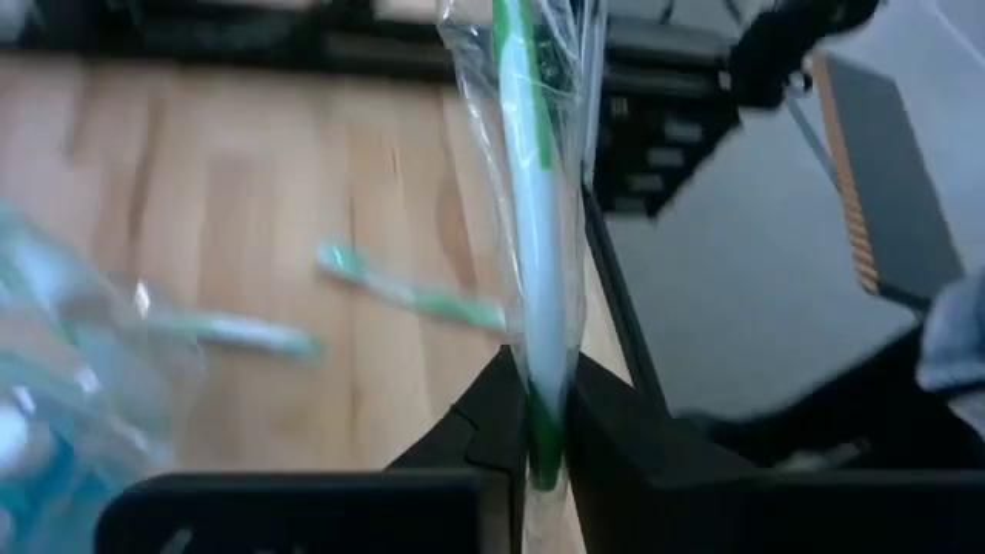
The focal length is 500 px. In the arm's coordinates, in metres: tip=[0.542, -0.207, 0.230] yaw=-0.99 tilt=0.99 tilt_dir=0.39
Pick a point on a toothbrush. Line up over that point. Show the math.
Toothbrush: pixel (539, 320)
Going straight down, the gripper lands at: (543, 368)
Offset right in the picture ≈ -0.009 m
Offset up in the picture ≈ 0.000 m
Picture right, in the arm's axes = (cos(yaw), sin(yaw)) = (cos(-0.99), sin(-0.99)) = (0.549, -0.836)
Picture up, in the arm's axes = (-sin(yaw), cos(yaw)) = (0.836, 0.549)
Move = offset right * picture right + offset up * picture up = -0.009 * (0.549, -0.836) + 0.000 * (0.836, 0.549) = (-0.005, 0.008) m
New position = tip + move = (0.542, -0.207) + (-0.005, 0.008) = (0.537, -0.199) m
Length of the move = sqrt((-0.005)^2 + 0.008^2) = 0.009 m
Lined up before moving (within 0.02 m)? 0.009 < 0.02, so yes
